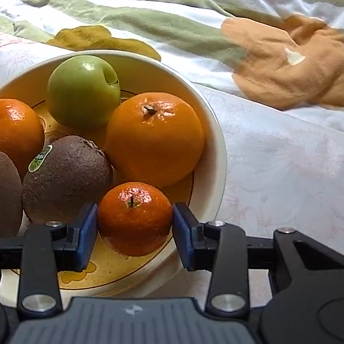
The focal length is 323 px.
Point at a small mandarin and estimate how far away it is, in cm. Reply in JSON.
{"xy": [134, 218], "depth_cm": 12.9}
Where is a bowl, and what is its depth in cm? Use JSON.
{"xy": [214, 144], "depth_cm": 19.2}
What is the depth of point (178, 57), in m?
0.547
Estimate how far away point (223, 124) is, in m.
0.248
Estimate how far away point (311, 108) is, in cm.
46.2
